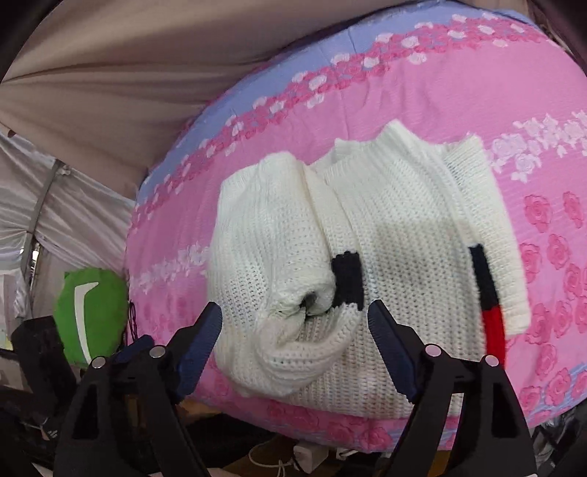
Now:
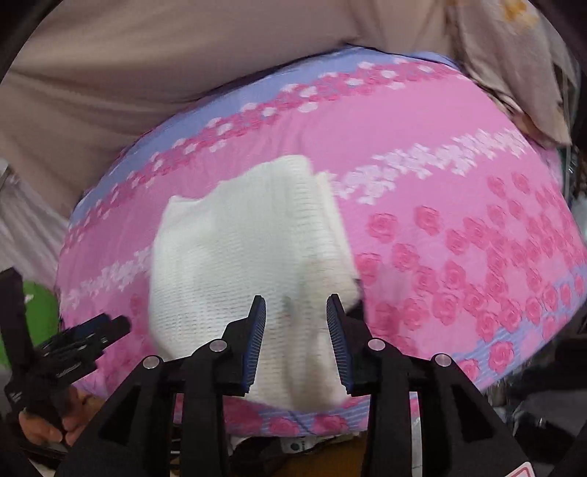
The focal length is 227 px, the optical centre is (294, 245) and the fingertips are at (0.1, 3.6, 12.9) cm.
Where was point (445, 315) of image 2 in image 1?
[582, 321]
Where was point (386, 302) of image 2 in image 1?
[543, 304]
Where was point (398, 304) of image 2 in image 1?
[552, 307]
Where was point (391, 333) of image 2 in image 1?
[543, 341]
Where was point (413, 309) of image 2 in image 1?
[562, 313]
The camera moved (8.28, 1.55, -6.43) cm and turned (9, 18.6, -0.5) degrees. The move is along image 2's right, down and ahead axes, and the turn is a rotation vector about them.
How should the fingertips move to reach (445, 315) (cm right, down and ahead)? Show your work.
Match in image 1: (582, 321)
Lens distortion: too large to triangulate
Depth ≈ 19.0 cm
Right of the camera ≈ 15.8 cm
Down from the camera ≈ 7.3 cm
Offset = (right, down, depth) - fingertips = (15.8, 7.3, 19.0) - (0.1, 3.6, 12.9) = (15.7, 3.7, 6.1) cm
If I closed now, would that point be between the fingertips? no
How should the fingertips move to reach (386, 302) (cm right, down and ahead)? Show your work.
Match in image 1: (543, 304)
Lens distortion: too large to triangulate
Depth ≈ 21.7 cm
Right of the camera ≈ 9.7 cm
Down from the camera ≈ 5.9 cm
Offset = (right, down, depth) - fingertips = (9.7, 5.9, 21.7) - (0.1, 3.6, 12.9) = (9.6, 2.3, 8.8) cm
If I closed now, would that point be between the fingertips? no
